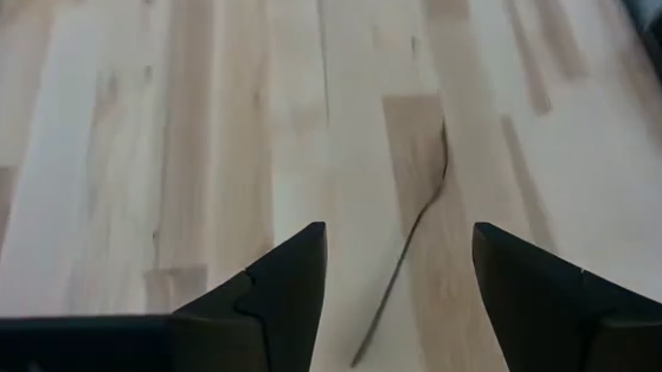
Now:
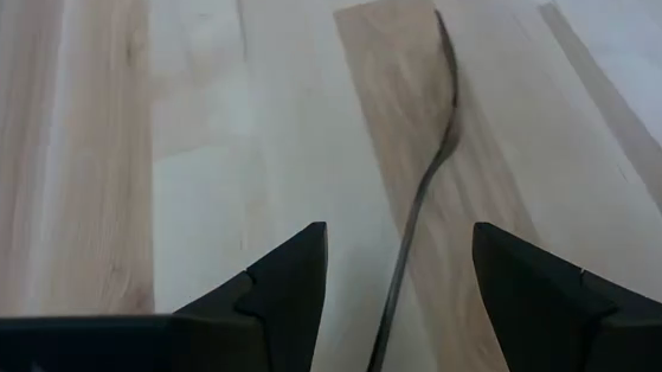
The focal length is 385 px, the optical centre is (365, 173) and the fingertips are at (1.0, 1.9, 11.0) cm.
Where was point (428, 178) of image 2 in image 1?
[422, 212]
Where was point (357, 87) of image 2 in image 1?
[391, 149]
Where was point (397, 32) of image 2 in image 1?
[417, 118]
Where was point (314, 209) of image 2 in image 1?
[359, 219]
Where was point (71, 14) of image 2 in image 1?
[219, 65]
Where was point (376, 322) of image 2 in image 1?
[377, 302]
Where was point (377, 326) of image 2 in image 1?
[377, 305]
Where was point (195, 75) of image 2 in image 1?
[297, 124]
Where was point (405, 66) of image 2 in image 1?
[419, 143]
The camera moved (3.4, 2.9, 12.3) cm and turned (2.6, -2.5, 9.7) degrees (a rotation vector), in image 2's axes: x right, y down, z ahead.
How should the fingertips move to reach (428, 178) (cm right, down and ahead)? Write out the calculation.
In image 1: (422, 212)
Lens distortion: too large to triangulate
Estimated depth ≈ 14.3 cm
Right of the camera = (x − centre x) × depth / focal length = (428 − 365) × 14.3 / 385 = 2.3 cm
Down from the camera = (y − centre y) × depth / focal length = (178 − 173) × 14.3 / 385 = 0.2 cm
From the fingertips = (right, down, depth) − fingertips = (2.3, 0.2, 14.3) − (1.0, 1.9, 11.0) = (1.3, -1.7, 3.3) cm
Would the fingertips close on that exact spot? no
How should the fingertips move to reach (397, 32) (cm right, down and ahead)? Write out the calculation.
In image 1: (417, 118)
Lens distortion: small
With the camera's turn undone = (417, 118) rotated by (-2.6, 2.5, -9.7) degrees = (425, 126)
Shift in y = 126 − 32 = 94 px
Pixels from centre = 126 − 173 = -47 px
Depth = (focal length × move down − pixels from centre × move ahead) / shift = (385 × 2.9 − (-47) × 12.3) / 94 = (1116.5 − (-578.1)) / 94 = 1694.6 / 94 = 18.0 cm
Right of the camera = (x − centre x) × depth / focal length = (397 − 365) × 18.0 / 385 = 1.5 cm
Down from the camera = (y − centre y) × depth / focal length = (32 − 173) × 18.0 / 385 = -6.6 cm
From the fingertips = (right, down, depth) − fingertips = (1.5, -6.6, 18.0) − (1.0, 1.9, 11.0) = (0.5, -8.5, 7.0) cm
Would the fingertips close on that exact spot? no
